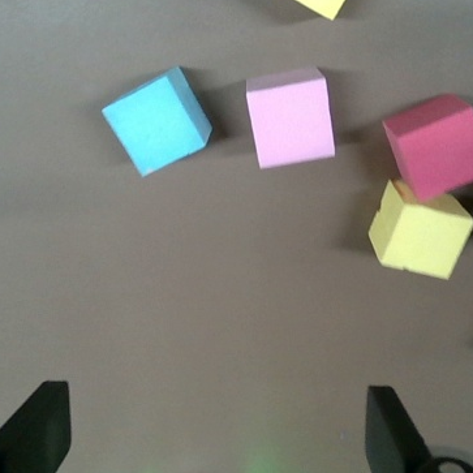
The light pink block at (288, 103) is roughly 5.9 cm across.
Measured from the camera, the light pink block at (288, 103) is 37.6 cm away.
